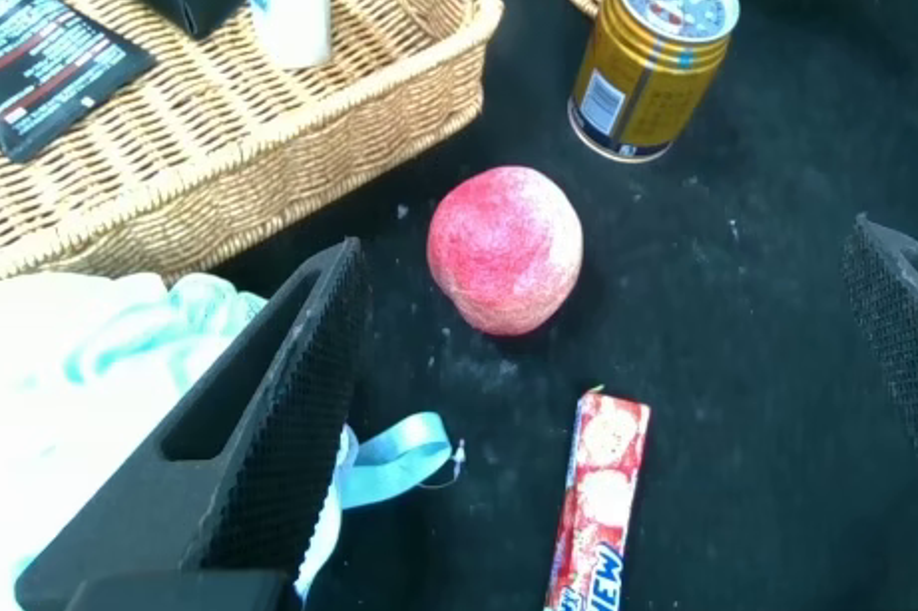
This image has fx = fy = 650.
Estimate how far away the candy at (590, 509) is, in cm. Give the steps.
True span ~ 2.6 cm
Endpoints: (565, 505), (627, 516)
Span in pixels = sqrt((627 - 565)**2 + (516 - 505)**2) = 63 px
Distance from the camera = focal length * true span / span in pixels = 650 * 2.6 / 63 = 26.8 cm
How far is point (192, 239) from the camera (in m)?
0.262
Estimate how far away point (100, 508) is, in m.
0.069
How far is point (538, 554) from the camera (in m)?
0.264
